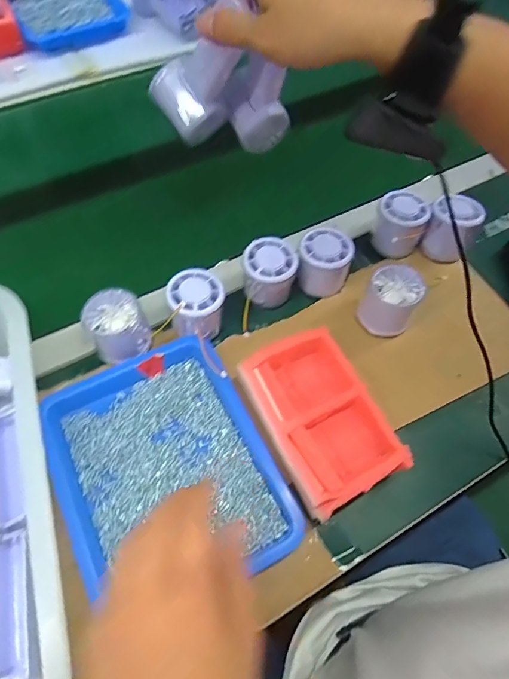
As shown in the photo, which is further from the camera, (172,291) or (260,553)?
(172,291)

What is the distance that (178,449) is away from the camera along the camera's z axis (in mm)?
413

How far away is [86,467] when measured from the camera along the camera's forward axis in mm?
402

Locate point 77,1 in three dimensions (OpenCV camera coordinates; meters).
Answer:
(-0.287, -0.547, 0.718)

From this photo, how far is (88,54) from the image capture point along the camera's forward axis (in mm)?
672

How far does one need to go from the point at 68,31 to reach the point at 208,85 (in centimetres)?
45.1

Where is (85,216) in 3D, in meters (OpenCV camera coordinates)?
(-0.222, -0.162, 0.584)

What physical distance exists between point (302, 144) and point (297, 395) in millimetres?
240

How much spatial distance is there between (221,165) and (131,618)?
0.44 m

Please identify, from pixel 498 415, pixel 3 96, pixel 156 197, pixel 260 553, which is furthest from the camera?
pixel 3 96

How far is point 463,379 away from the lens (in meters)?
0.46

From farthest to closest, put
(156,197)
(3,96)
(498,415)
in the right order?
(3,96), (156,197), (498,415)

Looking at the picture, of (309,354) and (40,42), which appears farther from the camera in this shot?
(40,42)

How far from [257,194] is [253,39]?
0.19m

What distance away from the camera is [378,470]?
1.239ft

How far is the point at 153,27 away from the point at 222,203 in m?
0.39

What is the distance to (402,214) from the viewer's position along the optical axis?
1.590ft

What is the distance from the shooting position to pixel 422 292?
429 millimetres

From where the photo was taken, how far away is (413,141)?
0.992 ft

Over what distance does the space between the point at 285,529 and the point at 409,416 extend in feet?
0.66

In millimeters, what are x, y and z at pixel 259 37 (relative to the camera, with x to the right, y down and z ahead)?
(4, -211, 310)

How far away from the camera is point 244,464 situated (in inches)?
15.91
